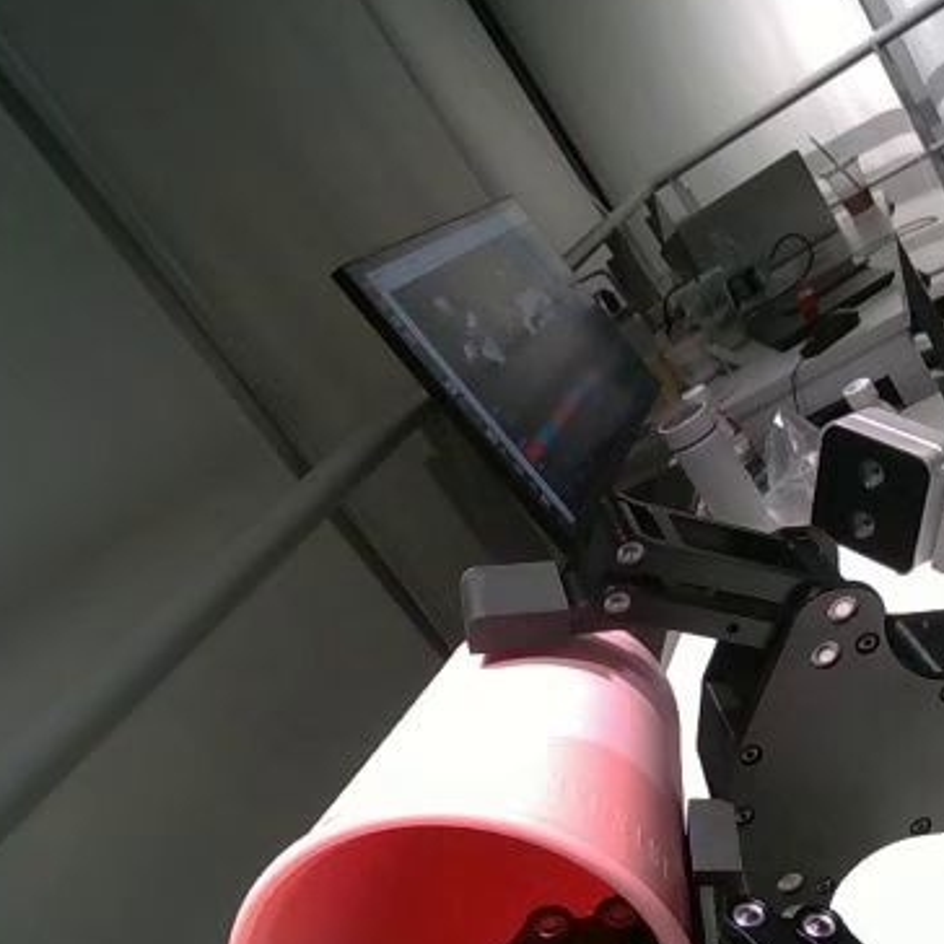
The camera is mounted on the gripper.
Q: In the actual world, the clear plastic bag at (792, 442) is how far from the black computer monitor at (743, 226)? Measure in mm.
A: 1078mm
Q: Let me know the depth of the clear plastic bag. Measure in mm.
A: 1203mm
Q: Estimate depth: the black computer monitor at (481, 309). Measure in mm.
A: 1183mm
